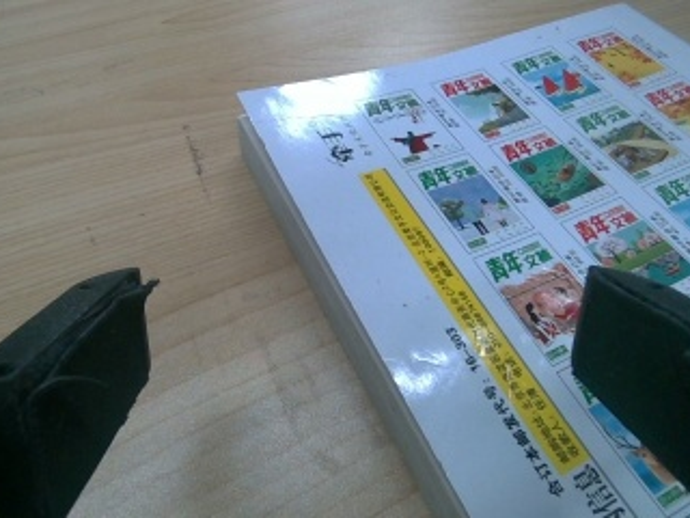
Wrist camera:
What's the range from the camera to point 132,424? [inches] Point 132,424 is at a depth of 4.8 inches.
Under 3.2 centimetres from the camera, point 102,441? nope
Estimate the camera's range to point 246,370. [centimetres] Point 246,370 has a depth from the camera of 13.4 centimetres.
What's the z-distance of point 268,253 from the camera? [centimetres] Point 268,253 lies at roughly 15.6 centimetres from the camera.
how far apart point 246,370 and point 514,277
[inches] Point 246,370 and point 514,277 are 3.2 inches apart.
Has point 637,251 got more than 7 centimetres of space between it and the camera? yep
